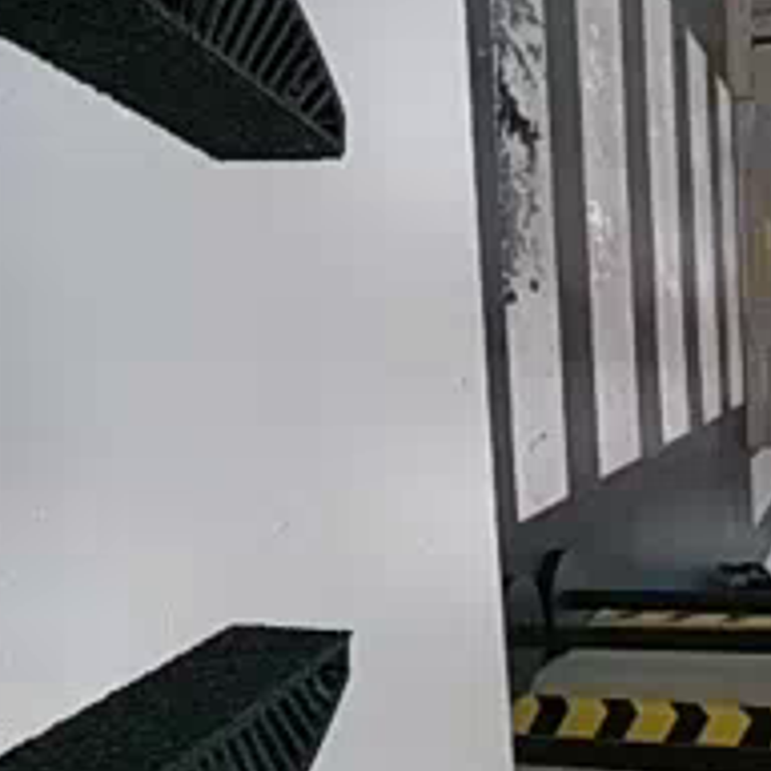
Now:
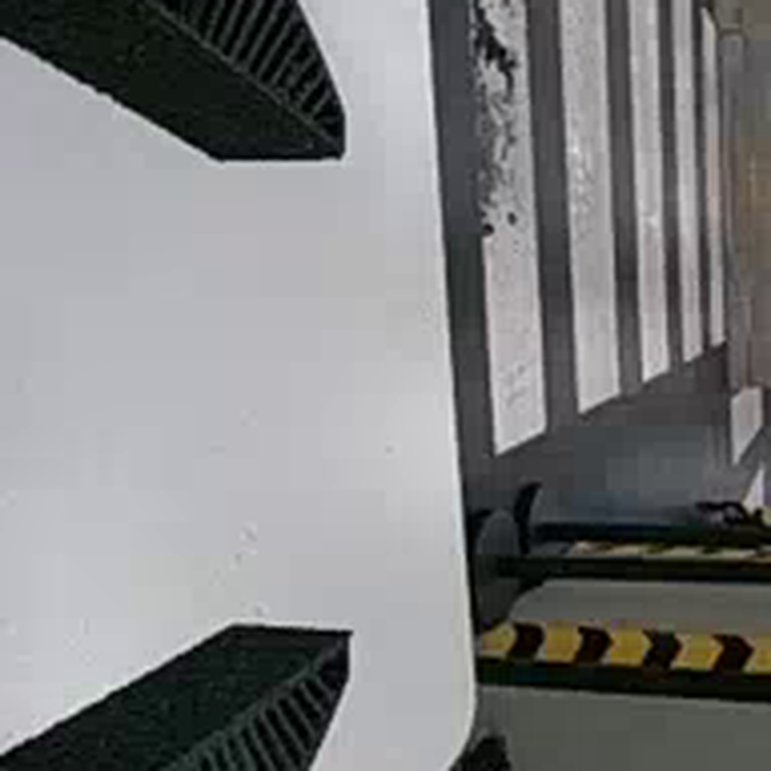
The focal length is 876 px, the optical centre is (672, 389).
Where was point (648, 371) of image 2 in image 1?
[668, 434]
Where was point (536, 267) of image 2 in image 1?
[557, 332]
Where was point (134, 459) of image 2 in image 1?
[180, 569]
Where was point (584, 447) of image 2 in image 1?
[605, 512]
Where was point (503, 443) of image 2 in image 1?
[526, 510]
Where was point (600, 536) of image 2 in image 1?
[623, 603]
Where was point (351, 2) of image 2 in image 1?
[399, 90]
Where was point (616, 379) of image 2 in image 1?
[637, 443]
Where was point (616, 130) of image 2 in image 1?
[635, 196]
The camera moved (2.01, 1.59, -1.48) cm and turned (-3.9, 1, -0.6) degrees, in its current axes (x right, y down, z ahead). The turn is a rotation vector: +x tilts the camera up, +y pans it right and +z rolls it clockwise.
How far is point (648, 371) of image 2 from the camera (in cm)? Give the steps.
Match in image 1: (668, 434)
Lens distortion: small
With the camera's turn undone = (668, 434) rotated by (3.9, -1, 0.6) degrees = (653, 374)
Shift in x = 653 - 648 = 5 px, too small to triangulate
Estimated depth ≈ 419.9 cm
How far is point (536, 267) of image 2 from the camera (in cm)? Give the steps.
Match in image 1: (557, 332)
Lens distortion: small
With the camera's turn undone = (557, 332) rotated by (3.9, -1, 0.6) degrees = (541, 270)
Shift in x = 541 - 536 = 5 px, too small to triangulate
Estimated depth ≈ 279.1 cm
